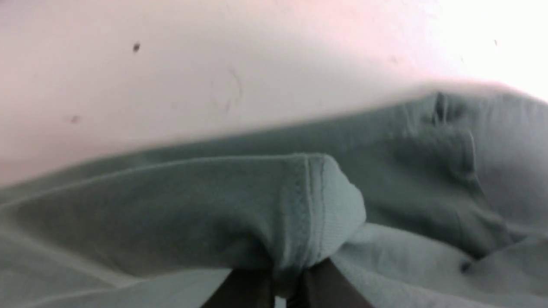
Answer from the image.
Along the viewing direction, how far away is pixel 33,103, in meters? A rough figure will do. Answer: 0.19 m
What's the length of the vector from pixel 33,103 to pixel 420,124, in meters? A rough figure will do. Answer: 0.25 m
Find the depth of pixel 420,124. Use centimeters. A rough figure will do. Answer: 30 cm
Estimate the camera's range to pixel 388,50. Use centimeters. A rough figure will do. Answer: 29 cm
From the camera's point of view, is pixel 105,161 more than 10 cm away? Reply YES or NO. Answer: YES
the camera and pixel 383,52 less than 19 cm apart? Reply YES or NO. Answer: NO
